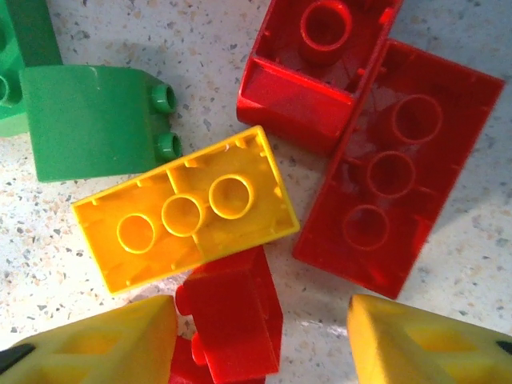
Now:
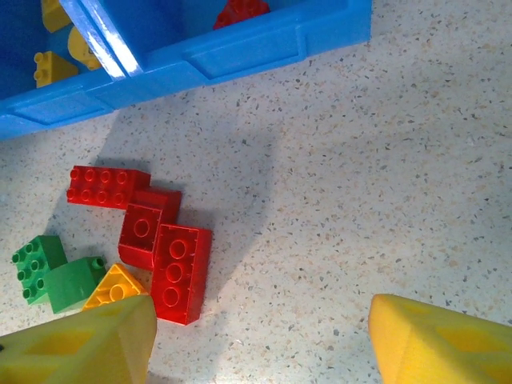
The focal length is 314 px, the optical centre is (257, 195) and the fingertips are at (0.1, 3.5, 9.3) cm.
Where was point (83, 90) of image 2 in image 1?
out of view
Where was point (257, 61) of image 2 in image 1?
out of view
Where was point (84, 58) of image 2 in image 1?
out of view
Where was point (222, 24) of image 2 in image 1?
out of view
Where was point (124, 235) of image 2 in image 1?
[269, 34]
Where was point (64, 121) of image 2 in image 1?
out of view
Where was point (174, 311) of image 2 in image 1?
[367, 263]
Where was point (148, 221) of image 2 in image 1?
[348, 12]
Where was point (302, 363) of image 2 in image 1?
out of view
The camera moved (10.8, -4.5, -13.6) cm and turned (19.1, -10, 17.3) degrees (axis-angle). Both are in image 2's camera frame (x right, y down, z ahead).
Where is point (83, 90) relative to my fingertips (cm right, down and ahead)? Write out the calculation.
Match in image 1: out of view, so can't triangulate
Estimated depth ≈ 21.6 cm
Right of the camera ≈ -12.1 cm
Down from the camera ≈ -7.3 cm
Offset = (right, down, depth) - fingertips = (-12.1, -7.3, 21.6) - (0.1, 3.5, 9.3) = (-12.2, -10.8, 12.3) cm
Between the fingers? no
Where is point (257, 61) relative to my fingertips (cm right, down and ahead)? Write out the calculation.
Match in image 1: out of view, so can't triangulate
Estimated depth ≈ 20.2 cm
Right of the camera = (x - centre x) · depth / focal length = (257 - 257) · 20.2 / 314 = 0.0 cm
Down from the camera = (y - centre y) · depth / focal length = (61 - 195) · 20.2 / 314 = -8.6 cm
Offset = (right, down, depth) - fingertips = (0.0, -8.6, 20.2) - (0.1, 3.5, 9.3) = (-0.1, -12.1, 10.9) cm
Between the fingers? no
